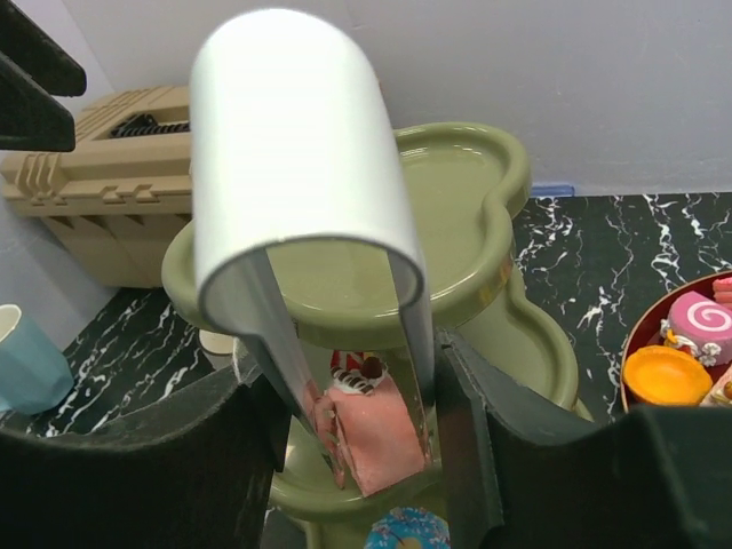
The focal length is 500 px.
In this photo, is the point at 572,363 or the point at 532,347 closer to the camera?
the point at 572,363

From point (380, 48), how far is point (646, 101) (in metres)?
0.330

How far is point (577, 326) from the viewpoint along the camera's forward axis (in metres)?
0.483

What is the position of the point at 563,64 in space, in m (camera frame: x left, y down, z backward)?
(-0.232, -0.247, -0.573)

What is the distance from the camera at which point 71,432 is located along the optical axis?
0.545 meters

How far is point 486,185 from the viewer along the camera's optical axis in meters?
0.263

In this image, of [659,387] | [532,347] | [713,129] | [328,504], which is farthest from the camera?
[713,129]

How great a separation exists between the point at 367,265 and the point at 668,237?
46.3 centimetres

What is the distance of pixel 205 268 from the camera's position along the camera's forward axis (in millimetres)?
74

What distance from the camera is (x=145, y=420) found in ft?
0.266

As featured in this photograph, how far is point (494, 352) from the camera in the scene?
319 mm

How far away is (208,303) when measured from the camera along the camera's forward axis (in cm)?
8.0

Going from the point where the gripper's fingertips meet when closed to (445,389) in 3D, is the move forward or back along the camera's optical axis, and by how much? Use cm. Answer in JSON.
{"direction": "back", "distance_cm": 3.3}

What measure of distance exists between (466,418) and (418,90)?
0.629 metres

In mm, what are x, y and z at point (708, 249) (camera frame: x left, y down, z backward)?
(-369, -27, -514)

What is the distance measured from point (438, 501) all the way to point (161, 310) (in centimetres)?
47.7

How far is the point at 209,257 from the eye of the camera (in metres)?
0.073

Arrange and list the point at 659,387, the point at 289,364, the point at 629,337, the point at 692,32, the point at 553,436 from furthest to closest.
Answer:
1. the point at 692,32
2. the point at 629,337
3. the point at 659,387
4. the point at 289,364
5. the point at 553,436

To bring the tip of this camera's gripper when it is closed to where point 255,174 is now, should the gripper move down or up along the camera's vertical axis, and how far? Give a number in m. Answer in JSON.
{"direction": "up", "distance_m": 0.034}

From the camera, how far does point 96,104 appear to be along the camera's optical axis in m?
0.707

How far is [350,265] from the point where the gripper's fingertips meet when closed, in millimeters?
86

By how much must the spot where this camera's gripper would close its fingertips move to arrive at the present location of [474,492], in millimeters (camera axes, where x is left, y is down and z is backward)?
(-19, 18, 66)

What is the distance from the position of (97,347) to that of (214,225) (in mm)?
673

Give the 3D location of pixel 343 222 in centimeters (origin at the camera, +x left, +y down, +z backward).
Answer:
(0.3, -0.7, -7.0)

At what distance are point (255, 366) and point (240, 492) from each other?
0.027m

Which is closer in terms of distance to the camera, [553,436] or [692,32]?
[553,436]
